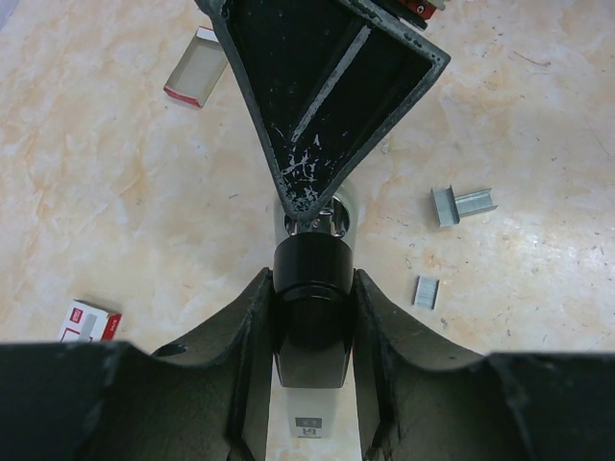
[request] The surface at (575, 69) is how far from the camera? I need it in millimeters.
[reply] 257
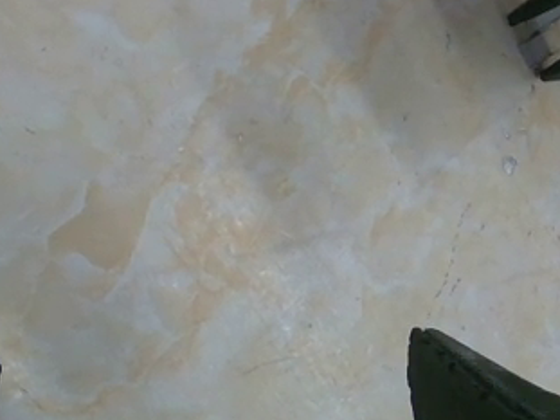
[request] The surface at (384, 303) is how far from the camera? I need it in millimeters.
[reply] 309
